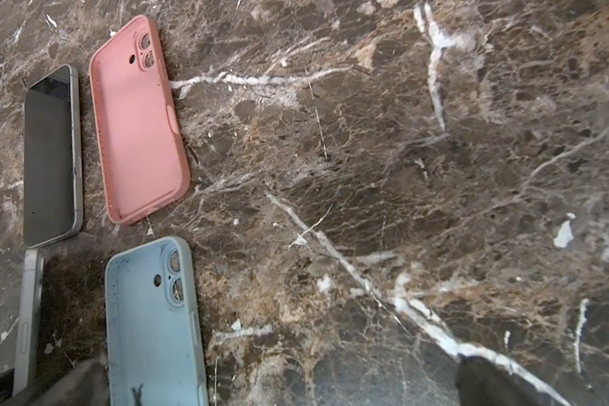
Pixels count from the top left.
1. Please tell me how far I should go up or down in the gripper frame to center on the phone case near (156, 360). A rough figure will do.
Down: 0.12 m.
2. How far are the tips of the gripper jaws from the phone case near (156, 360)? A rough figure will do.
0.18 m.
